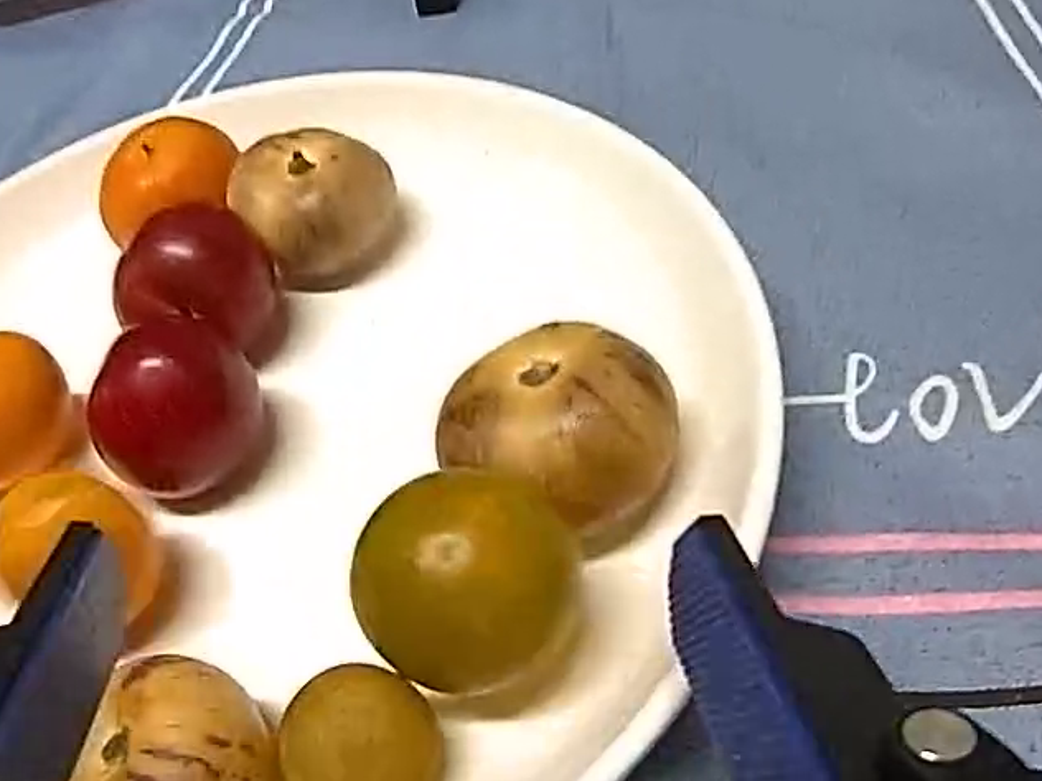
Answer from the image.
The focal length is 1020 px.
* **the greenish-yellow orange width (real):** 1.4 inches.
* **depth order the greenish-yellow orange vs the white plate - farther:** The white plate.
